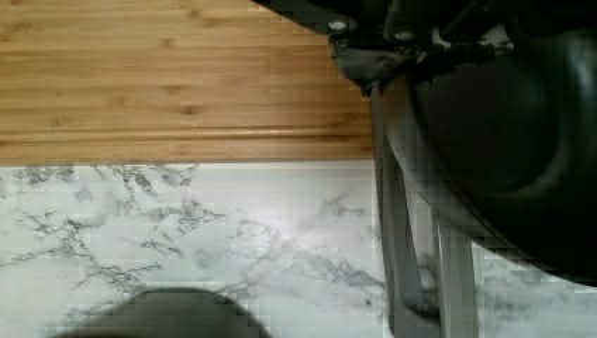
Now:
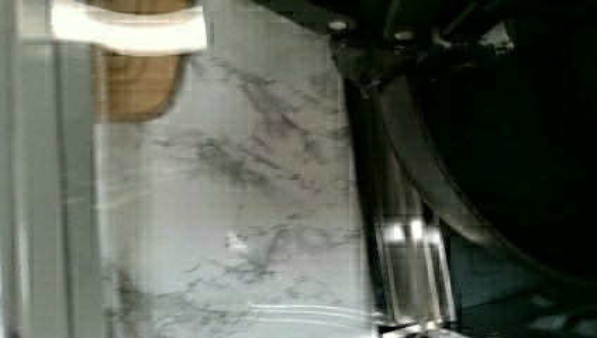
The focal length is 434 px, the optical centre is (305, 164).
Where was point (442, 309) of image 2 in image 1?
out of view
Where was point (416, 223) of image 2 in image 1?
out of view
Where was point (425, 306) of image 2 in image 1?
out of view
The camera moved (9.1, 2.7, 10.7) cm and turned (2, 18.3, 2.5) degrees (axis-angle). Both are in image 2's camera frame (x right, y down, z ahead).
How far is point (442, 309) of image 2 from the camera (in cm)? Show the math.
Match in image 1: out of view, so can't triangulate
Depth by eye ≈ 22.7 cm
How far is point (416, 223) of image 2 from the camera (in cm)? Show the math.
Match in image 1: out of view, so can't triangulate
Depth by eye ≈ 23.6 cm
